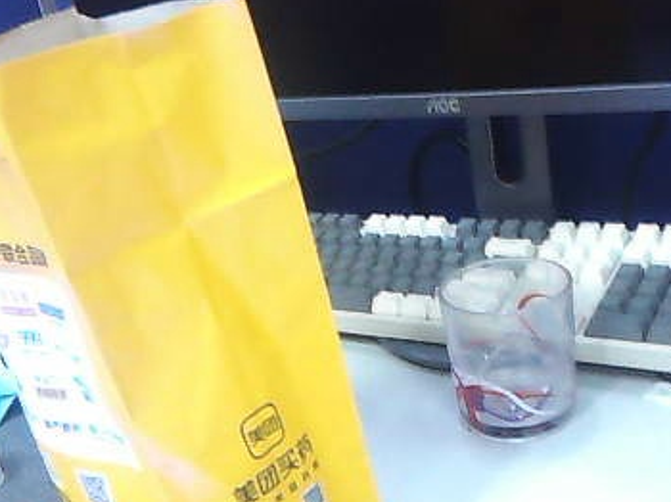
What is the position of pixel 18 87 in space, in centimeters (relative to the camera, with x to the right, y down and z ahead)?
(-9.9, -5.1, 28.4)

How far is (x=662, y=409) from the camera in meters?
0.514

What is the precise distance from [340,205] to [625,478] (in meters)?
0.433

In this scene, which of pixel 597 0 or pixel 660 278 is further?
pixel 660 278

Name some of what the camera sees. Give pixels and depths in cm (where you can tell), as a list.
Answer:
- glass cup [510,343]
- keyboard [622,292]: 56.4 cm

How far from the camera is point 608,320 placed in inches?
21.53

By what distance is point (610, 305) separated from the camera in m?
0.558

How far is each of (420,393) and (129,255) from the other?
12.36 inches

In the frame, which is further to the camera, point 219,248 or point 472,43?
point 472,43

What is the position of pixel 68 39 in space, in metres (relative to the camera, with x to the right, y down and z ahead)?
(-0.111, -0.088, 0.381)

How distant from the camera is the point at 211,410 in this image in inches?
13.33

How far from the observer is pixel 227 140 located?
0.326m

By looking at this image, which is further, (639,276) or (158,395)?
(639,276)

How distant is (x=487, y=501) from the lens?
18.37 inches

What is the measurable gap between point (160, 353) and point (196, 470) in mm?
51

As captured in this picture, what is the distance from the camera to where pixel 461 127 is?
2.416 ft

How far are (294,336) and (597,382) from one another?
276 mm

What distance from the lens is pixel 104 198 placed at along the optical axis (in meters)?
0.304
